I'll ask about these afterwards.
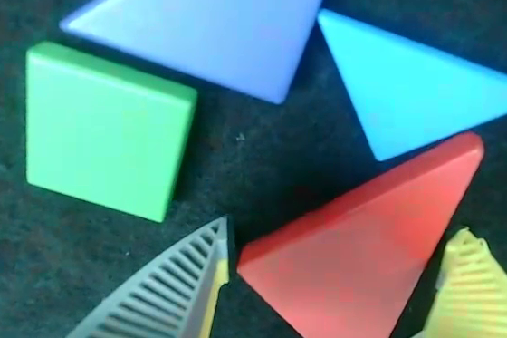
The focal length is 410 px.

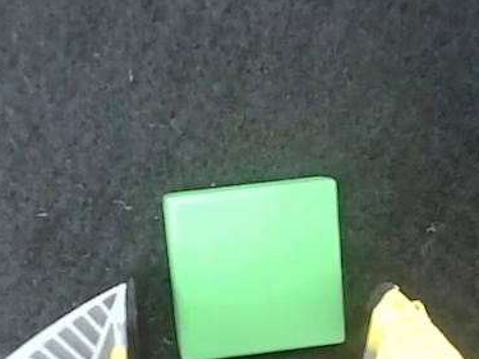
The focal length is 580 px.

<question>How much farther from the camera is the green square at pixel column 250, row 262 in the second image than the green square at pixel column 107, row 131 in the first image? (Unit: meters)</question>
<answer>0.034</answer>
